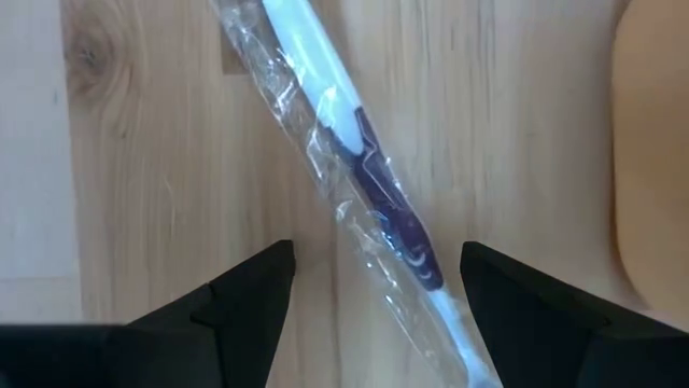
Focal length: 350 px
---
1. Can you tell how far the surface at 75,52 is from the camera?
9.5 centimetres.
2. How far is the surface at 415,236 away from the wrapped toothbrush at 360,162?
2.9 centimetres.
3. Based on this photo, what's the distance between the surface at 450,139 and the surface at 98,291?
11.4 centimetres.
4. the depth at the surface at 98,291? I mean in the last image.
10.0 centimetres.
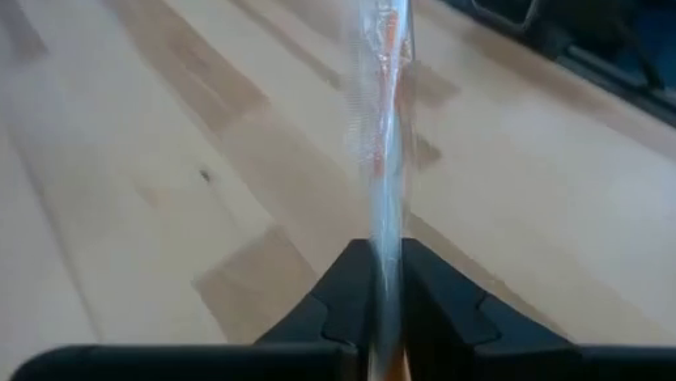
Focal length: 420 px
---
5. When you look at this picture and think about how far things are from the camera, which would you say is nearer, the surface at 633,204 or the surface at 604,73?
The surface at 633,204.
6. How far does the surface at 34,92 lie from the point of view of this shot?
28.3 centimetres.
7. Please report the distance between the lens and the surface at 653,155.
20.4 centimetres.
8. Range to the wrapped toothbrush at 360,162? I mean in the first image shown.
10.4 centimetres.
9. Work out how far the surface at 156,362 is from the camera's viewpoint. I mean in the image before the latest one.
4.3 centimetres.
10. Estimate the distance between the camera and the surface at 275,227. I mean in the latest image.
20.5 centimetres.
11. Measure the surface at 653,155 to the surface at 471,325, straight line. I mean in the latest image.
20.0 centimetres.
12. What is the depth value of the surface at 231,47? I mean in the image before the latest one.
10.0 centimetres.
